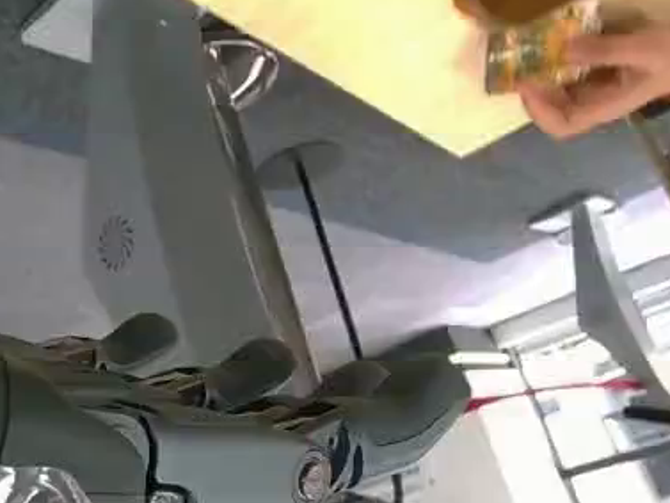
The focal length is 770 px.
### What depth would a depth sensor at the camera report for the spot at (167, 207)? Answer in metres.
1.2

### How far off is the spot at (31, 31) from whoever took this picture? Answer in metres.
1.4

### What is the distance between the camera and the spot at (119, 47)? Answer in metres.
1.2

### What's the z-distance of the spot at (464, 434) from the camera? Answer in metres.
5.8

